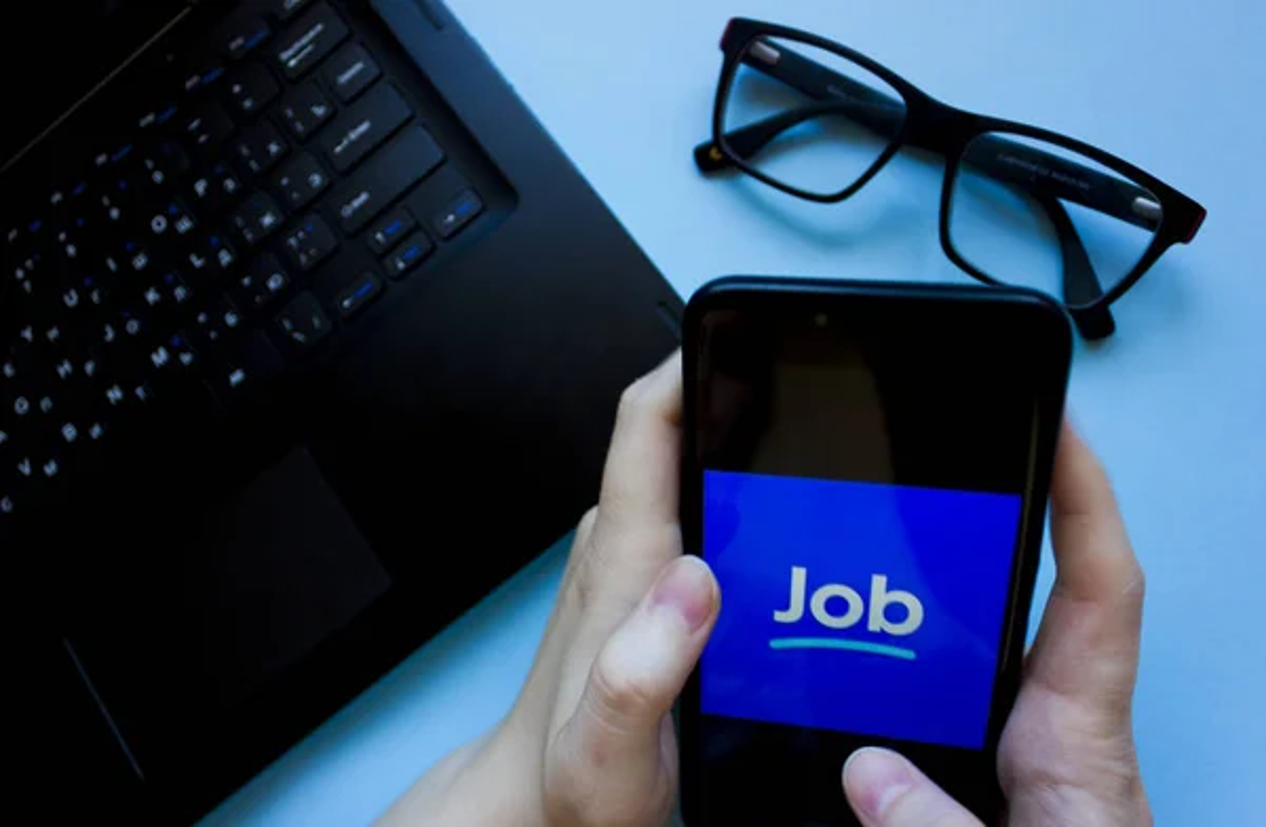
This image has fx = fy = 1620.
- More than 40 in between the camera and the black glasses frame seen at [952, 148]? (yes/no)
- no
- Let me know the depth of the phone screen seen at [864, 528].
- 15.0 in
- From where this photo was taken, how far away is the keyboard key seen at [385, 178]?
- 17.2 in
- Estimate the camera's range to the eyeglasses seen at [986, 167].
- 18.3 in
- Compute the depth of the spot at pixel [760, 604] in camera coordinates.
- 15.4 in
- 9 in: is the spot at pixel [1138, 359] farther than that from the camera? (yes/no)
- yes
